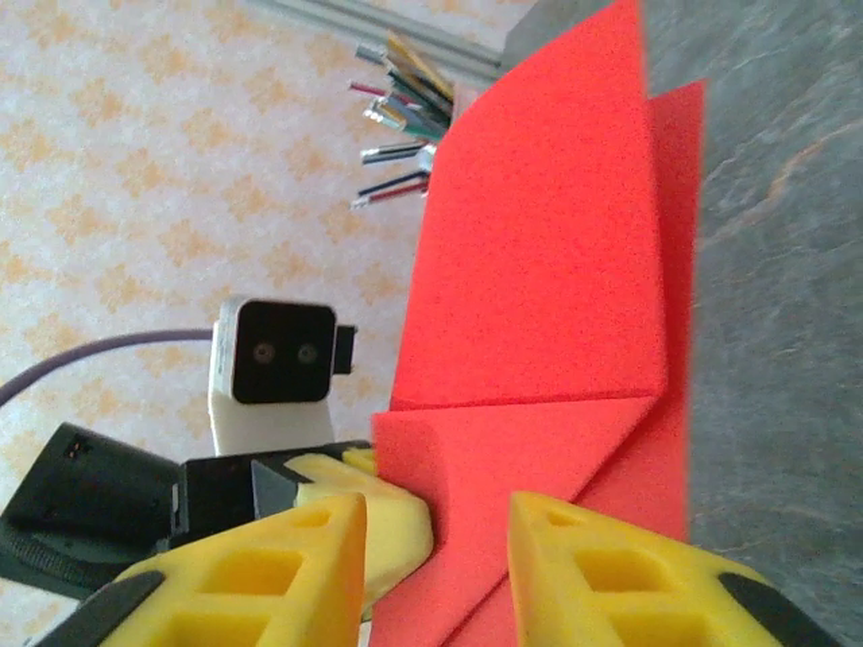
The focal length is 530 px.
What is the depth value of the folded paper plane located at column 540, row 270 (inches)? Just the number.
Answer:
5.3
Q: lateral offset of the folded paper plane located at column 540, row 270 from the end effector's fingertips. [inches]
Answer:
right by 1.0
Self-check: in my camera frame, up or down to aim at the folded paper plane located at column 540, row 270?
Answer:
up
